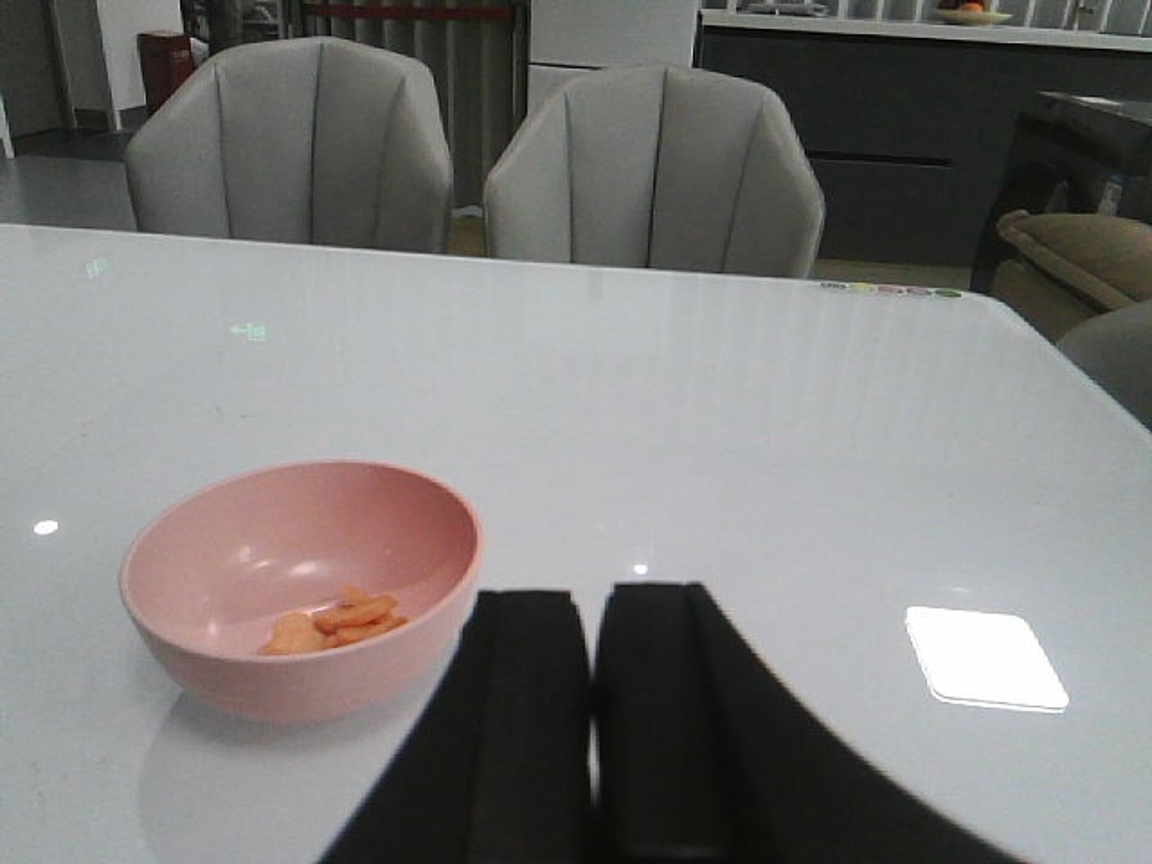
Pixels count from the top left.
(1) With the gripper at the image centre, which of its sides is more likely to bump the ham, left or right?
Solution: left
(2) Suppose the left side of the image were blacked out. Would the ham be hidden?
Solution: yes
